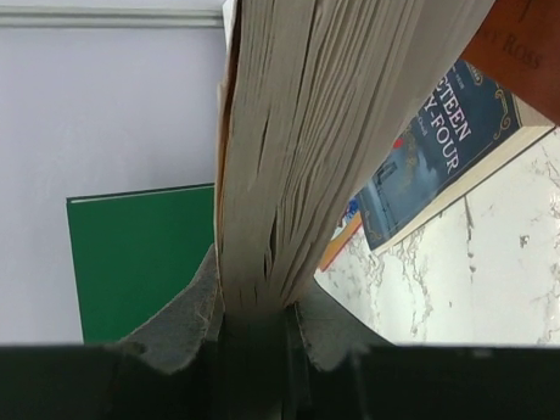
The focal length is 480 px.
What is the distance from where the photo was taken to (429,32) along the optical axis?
0.263ft

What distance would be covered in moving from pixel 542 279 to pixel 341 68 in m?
0.316

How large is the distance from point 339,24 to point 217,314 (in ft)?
0.185

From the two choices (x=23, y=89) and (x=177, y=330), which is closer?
(x=177, y=330)

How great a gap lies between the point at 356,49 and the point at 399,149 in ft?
1.181

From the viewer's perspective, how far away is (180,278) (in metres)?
0.764

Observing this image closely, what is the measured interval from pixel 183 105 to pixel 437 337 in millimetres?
673

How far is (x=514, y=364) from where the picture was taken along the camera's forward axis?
0.034m

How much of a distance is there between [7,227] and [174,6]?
50.5 centimetres

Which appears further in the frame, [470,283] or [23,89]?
[23,89]

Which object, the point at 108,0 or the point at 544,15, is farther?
the point at 108,0

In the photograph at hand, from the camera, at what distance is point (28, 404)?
0.104ft

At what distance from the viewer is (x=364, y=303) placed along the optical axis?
1.842ft

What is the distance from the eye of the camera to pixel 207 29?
0.944 m

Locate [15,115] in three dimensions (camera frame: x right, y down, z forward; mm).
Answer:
(-470, -168, 817)

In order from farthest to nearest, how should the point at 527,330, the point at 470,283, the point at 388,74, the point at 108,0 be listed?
the point at 108,0, the point at 470,283, the point at 527,330, the point at 388,74

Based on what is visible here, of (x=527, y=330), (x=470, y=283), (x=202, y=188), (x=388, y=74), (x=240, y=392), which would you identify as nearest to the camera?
(x=388, y=74)

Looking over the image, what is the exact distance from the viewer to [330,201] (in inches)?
3.53

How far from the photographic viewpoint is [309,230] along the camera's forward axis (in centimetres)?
9.3

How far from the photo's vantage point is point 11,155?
817 millimetres

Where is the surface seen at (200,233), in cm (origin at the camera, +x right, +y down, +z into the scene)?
(-12.9, 3.7, 76.6)

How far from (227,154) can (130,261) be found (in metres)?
0.685

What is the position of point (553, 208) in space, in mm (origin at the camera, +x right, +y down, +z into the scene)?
(181, -1, 319)
